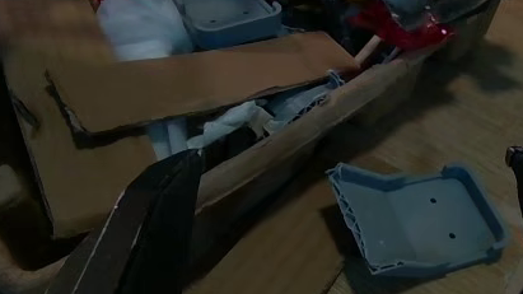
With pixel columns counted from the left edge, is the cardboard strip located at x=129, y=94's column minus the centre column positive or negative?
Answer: negative
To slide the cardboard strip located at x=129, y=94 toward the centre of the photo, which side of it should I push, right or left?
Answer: left
